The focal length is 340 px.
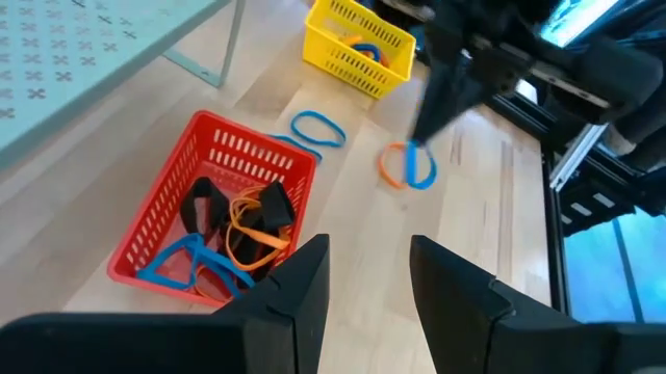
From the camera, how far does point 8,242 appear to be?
0.240 meters

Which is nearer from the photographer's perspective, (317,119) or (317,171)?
(317,171)

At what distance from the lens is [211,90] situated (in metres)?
0.378

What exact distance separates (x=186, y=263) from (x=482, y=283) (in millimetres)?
262

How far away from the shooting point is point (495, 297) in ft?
0.216

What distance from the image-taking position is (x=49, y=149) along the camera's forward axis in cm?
28.0

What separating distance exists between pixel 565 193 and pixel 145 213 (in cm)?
76.1

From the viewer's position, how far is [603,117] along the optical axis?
207mm

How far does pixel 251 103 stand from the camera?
392 millimetres

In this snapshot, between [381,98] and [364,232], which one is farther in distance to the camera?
[381,98]

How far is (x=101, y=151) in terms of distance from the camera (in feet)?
0.972

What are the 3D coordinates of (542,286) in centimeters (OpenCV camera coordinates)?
(27.7, 12.8, 44.8)

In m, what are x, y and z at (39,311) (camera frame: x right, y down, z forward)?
(-0.204, 0.083, 0.229)

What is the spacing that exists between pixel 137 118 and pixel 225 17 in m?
0.205

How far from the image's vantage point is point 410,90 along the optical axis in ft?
1.764

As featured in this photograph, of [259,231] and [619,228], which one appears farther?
[619,228]

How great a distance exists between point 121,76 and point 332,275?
23.6cm
